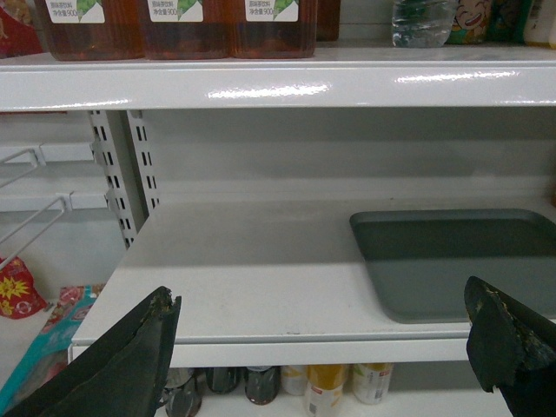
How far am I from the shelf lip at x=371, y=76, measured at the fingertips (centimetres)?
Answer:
19 centimeters
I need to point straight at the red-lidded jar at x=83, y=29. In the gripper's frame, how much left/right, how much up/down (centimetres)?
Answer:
left by 16 centimeters and up by 6 centimeters
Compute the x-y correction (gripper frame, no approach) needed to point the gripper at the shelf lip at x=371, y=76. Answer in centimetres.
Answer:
right by 5 centimeters and up by 3 centimeters
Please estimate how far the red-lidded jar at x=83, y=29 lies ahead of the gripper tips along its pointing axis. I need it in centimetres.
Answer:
23 centimeters
